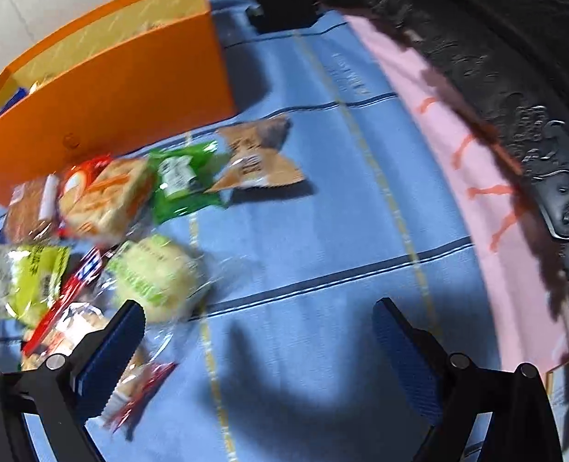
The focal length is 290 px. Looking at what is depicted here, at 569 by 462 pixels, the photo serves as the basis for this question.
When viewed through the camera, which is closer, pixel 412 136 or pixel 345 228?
pixel 345 228

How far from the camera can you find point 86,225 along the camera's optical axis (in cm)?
17.4

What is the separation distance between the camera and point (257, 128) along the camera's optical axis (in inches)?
8.12

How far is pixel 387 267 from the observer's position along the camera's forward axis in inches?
7.56

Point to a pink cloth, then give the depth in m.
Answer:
[456, 147], 0.233 m

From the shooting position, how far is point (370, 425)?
14.8 cm

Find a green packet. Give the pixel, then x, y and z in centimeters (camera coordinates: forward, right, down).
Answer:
(184, 179), at (20.1, -7.5, -3.8)

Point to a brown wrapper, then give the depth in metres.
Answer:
(258,158), 0.194 metres

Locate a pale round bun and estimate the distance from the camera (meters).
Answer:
(156, 276), 0.158 meters

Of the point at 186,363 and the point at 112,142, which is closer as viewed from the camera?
the point at 186,363

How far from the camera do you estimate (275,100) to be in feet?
0.873

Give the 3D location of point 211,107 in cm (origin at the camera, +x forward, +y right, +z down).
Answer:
(24.2, -6.6, -11.5)

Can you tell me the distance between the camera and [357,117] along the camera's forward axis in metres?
0.251

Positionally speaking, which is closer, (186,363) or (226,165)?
(186,363)

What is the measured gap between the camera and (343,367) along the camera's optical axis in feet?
0.545

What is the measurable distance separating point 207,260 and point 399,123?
8.40 inches

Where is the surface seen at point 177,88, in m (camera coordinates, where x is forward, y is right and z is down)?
(0.210, -0.090, -0.122)

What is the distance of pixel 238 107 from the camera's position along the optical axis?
0.265 meters

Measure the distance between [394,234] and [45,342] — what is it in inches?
11.15

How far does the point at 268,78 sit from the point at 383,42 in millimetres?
171

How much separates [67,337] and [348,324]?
0.198 metres
